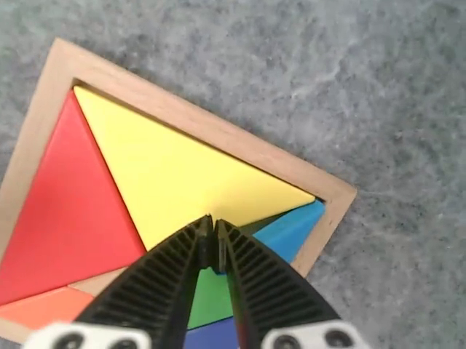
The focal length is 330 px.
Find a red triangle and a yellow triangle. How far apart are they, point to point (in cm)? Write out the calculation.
Red triangle: at (66, 204), depth ≈ 12.5 cm
Yellow triangle: at (175, 175), depth ≈ 12.6 cm
Offset in the image plane ≈ 4.2 cm
Depth offset = 12.6 - 12.5 = 0.1 cm
Straight-line distance = √(offset in the image plane² + depth offset²) = √(4.2² + 0.1²) = 4.2 cm
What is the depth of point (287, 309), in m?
0.084
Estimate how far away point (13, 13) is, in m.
0.116
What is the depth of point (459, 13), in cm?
12.2
